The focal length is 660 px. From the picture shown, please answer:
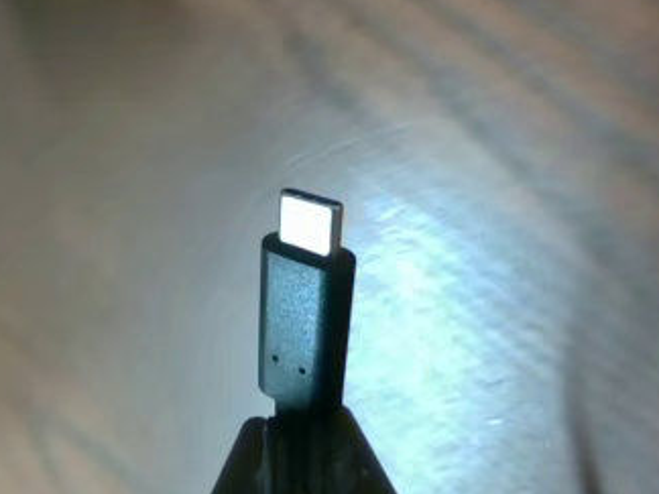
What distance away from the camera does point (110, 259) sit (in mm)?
245

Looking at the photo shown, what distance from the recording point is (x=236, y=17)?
0.610 ft

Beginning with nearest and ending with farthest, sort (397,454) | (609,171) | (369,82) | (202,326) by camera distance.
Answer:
(609,171) → (369,82) → (397,454) → (202,326)

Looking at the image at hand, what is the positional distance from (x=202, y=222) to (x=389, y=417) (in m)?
0.09

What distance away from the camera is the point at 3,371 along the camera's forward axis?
1.018 ft

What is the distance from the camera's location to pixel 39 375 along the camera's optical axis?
0.962 ft

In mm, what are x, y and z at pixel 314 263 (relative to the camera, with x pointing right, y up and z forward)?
(-2, -2, 87)

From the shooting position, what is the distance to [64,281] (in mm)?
264

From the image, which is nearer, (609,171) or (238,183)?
(609,171)

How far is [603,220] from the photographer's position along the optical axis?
154 mm

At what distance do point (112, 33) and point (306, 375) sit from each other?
0.541 ft

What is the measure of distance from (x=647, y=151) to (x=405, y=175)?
56 millimetres

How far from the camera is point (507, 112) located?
157mm

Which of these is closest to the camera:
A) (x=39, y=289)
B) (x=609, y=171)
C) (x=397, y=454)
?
(x=609, y=171)

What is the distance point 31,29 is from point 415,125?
153 millimetres

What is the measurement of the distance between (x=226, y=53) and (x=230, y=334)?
0.303 ft

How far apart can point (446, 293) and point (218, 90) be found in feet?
0.29

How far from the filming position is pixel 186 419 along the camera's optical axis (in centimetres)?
24.8

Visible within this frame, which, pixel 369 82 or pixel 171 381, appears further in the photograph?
pixel 171 381

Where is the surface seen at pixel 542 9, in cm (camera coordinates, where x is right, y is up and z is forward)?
(4.6, 5.2, 14.7)

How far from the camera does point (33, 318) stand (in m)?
0.28

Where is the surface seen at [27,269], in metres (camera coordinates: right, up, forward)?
(-0.130, -0.010, 0.275)

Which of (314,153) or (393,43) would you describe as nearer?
(393,43)
